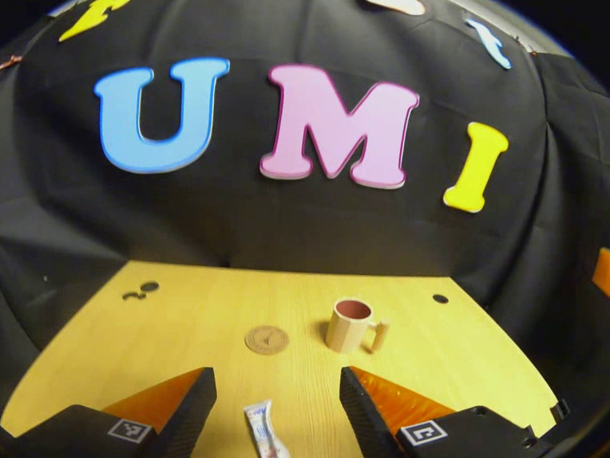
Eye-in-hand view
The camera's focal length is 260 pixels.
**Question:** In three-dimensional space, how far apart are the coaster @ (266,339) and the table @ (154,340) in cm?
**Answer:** 23.3

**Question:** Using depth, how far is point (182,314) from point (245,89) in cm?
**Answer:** 58.0

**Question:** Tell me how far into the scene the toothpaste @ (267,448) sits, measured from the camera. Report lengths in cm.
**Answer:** 22.1

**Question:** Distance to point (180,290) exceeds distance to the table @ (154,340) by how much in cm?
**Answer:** 17.7

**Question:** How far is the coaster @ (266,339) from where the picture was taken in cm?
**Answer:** 46.7

